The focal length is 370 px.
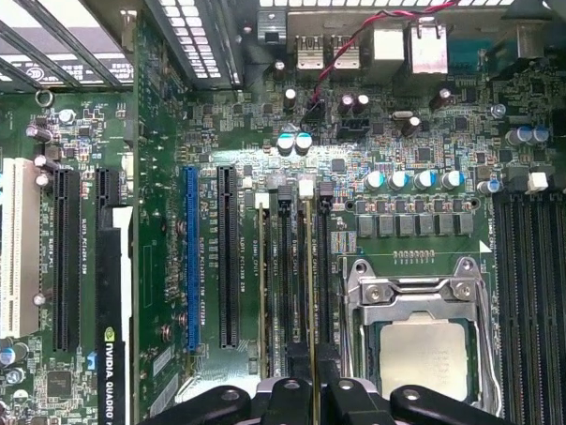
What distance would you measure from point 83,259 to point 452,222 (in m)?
0.190

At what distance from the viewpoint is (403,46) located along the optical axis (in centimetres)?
17.4

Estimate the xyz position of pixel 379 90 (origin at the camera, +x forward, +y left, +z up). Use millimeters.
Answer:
(198, -52, 65)

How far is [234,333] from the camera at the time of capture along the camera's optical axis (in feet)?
0.604

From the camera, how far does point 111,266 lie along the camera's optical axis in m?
0.122

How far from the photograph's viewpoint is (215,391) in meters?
0.107

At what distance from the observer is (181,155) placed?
17.5cm

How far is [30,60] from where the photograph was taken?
0.169m

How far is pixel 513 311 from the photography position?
0.614 ft

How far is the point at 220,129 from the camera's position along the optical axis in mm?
197

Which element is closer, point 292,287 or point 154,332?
point 154,332

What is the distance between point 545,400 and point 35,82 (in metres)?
0.306

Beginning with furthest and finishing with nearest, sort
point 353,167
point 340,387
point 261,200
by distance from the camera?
1. point 353,167
2. point 261,200
3. point 340,387

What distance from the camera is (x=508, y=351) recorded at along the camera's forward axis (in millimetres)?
186

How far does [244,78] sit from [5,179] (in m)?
0.128

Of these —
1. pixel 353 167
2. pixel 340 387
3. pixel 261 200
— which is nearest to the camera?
pixel 340 387

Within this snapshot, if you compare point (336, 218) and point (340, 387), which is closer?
point (340, 387)

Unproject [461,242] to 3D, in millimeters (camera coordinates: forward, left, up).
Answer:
(192, -94, -16)

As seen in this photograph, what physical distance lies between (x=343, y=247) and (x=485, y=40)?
12.7 cm

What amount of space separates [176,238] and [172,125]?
0.049 meters

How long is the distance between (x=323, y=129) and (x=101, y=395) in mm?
152

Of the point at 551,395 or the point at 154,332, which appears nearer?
the point at 154,332

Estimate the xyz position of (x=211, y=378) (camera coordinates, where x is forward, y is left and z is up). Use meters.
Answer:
(0.186, 0.036, -0.084)
